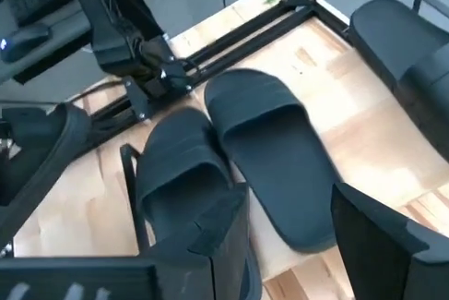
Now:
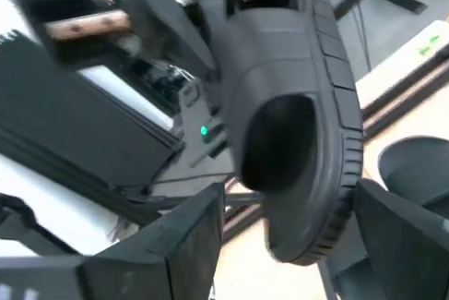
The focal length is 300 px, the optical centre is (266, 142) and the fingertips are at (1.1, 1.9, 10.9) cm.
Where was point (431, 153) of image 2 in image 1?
[249, 83]
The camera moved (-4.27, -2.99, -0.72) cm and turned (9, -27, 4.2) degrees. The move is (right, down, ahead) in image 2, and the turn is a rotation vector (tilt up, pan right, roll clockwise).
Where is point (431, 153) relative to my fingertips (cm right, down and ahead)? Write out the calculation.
Match in image 1: (249, 83)
Lens distortion: small
With the camera's turn undone = (249, 83) rotated by (-9, 27, -4.2) degrees = (394, 125)
Disparity in x = 394 - 431 = -37 px
Pixels from centre = 394 - 266 = 128 px
Depth = (focal length * move right - pixels from centre * move ahead) / disparity = (300 * (-4.27) - 128 * (-0.72)) / (-37) = (-1281 - (-92.16)) / (-37) = -1188.84 / (-37) = 32.1 cm
Right of the camera = (x - centre x) * depth / focal length = (431 - 266) * 32.1 / 300 = 17.7 cm
Down from the camera = (y - centre y) * depth / focal length = (153 - 142) * 32.1 / 300 = 1.2 cm
Offset = (right, down, depth) - fingertips = (17.7, 1.2, 32.1) - (1.1, 1.9, 10.9) = (16.6, -0.7, 21.2) cm
Is that point where the fingertips would close? no
